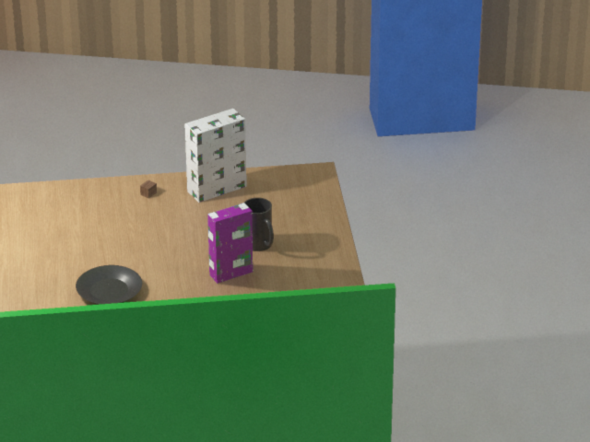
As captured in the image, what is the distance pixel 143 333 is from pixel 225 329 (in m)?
0.184

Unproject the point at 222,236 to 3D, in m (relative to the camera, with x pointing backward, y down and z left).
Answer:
(-5.114, 0.037, 0.175)

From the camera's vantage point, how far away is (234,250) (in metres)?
5.157

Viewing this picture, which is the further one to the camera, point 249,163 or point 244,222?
point 249,163

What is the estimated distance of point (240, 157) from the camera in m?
5.475

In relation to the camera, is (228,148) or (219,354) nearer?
(219,354)

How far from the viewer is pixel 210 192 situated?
548.2cm

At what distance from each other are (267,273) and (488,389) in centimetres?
129.4

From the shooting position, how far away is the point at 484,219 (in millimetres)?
7014

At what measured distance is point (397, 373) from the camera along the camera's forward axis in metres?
6.342

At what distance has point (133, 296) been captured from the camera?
16.766 ft

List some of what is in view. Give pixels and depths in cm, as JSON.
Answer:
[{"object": "box", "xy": [230, 242], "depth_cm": 513.8}, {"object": "mug", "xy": [261, 223], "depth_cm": 524.9}]

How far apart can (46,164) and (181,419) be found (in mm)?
2591

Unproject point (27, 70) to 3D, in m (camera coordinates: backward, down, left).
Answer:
(-7.827, -0.558, 0.991)

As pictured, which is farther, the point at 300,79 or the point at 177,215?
the point at 300,79

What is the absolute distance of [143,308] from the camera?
183.96 inches

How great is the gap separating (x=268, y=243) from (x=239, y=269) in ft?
0.378

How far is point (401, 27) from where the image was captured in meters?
7.196
